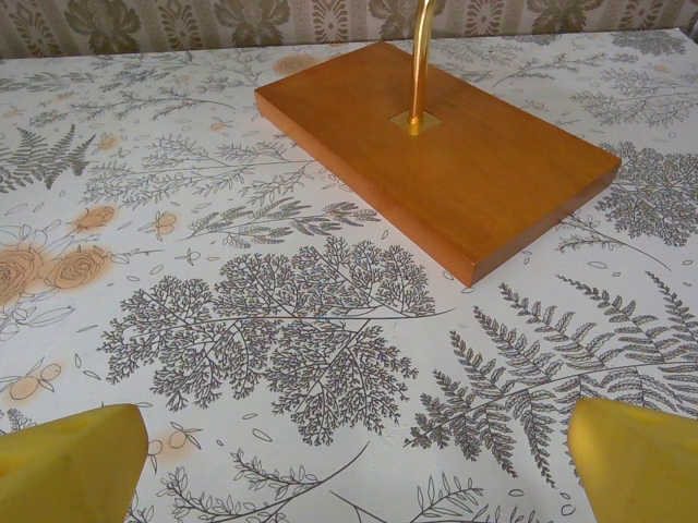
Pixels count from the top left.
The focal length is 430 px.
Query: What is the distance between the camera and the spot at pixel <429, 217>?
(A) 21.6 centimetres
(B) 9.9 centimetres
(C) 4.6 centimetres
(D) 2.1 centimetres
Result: (A) 21.6 centimetres
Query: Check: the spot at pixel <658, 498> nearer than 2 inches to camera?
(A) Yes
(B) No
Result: (B) No
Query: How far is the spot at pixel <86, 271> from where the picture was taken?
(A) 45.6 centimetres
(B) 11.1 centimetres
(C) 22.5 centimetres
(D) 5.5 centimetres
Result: (C) 22.5 centimetres
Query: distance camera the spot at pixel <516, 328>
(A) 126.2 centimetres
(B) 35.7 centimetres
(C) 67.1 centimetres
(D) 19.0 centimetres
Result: (D) 19.0 centimetres
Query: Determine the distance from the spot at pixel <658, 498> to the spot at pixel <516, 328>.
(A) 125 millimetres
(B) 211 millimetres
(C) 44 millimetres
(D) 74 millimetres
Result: (A) 125 millimetres
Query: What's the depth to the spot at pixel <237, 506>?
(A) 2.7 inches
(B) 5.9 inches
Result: (B) 5.9 inches
